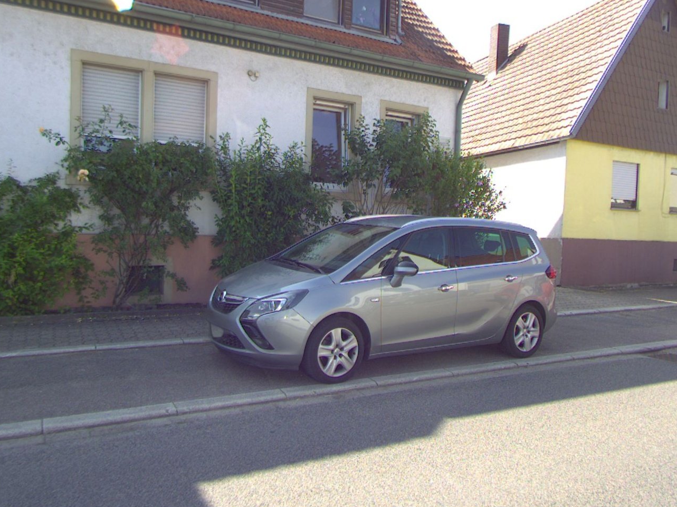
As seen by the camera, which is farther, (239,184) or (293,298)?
(239,184)

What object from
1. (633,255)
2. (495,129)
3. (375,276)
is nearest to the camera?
(375,276)

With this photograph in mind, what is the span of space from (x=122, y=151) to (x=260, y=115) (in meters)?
2.61

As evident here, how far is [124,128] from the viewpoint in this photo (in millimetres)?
8021

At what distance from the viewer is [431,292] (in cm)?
567

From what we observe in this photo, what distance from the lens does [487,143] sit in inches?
622

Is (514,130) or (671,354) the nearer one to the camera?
(671,354)

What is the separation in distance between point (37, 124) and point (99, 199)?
5.02 ft

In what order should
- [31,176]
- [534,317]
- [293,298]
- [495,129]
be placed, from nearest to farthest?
[293,298] < [534,317] < [31,176] < [495,129]

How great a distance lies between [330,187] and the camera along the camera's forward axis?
1014 cm

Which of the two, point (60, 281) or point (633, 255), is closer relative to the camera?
point (60, 281)

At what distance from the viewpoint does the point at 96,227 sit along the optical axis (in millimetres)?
7792

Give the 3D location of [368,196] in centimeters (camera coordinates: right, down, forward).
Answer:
(58, -108, 1029)

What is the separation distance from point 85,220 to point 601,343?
769 centimetres

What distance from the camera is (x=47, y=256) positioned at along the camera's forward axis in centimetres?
696

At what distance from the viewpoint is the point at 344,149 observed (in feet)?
33.3

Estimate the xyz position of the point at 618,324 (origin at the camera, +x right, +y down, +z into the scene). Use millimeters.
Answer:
(4549, 1104, 8880)

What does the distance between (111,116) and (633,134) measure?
1335 centimetres

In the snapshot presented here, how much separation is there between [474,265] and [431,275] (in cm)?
67

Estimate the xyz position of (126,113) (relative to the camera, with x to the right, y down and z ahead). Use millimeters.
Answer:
(-3399, -2161, 8021)

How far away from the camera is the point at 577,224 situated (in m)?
13.7

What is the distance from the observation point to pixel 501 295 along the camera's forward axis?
630cm

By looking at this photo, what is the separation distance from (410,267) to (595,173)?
1048cm
